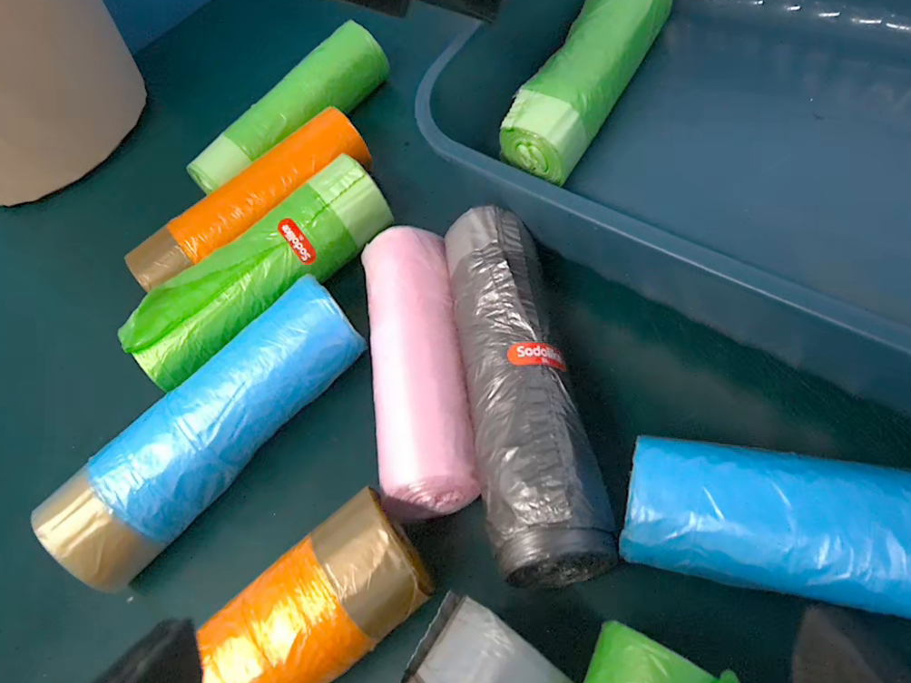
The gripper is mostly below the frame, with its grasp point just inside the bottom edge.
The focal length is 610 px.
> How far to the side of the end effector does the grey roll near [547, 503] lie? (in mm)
22 millimeters to the right
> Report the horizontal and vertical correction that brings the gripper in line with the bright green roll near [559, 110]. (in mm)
41 millimeters to the right, then 35 millimeters up
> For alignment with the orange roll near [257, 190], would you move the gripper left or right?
left
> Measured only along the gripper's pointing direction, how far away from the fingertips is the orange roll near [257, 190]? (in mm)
294 millimeters
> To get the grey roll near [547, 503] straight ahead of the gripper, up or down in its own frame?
down
